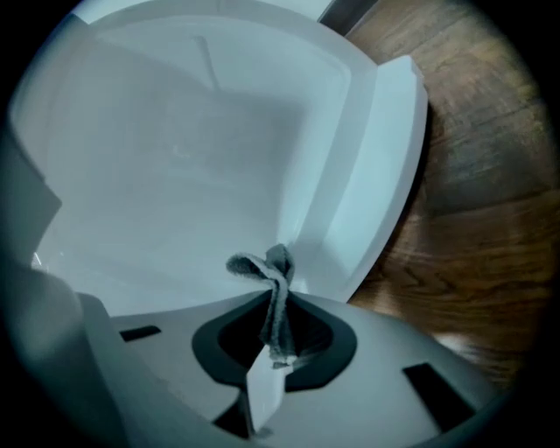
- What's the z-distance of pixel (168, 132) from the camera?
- 15.3 cm.
